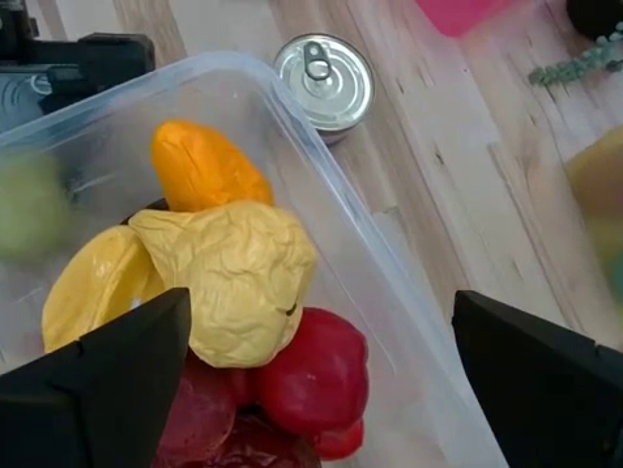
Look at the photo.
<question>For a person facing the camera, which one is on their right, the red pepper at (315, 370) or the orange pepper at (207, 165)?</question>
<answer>the orange pepper</answer>
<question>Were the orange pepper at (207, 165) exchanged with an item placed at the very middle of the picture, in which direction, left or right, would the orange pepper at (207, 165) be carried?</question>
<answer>right</answer>
